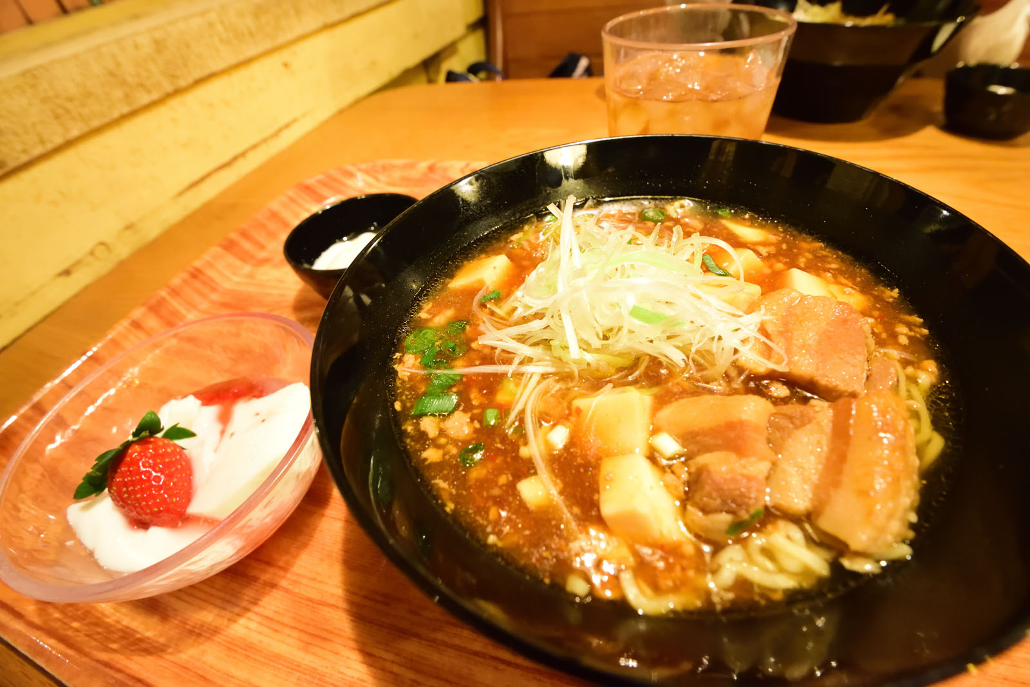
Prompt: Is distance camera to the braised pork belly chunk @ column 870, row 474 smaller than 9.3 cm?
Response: no

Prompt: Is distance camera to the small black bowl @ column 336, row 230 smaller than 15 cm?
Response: no

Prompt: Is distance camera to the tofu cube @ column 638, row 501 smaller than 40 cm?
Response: yes

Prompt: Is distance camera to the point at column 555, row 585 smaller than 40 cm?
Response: yes

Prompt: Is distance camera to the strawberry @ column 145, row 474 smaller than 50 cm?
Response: yes

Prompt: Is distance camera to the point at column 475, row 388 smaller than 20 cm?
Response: no

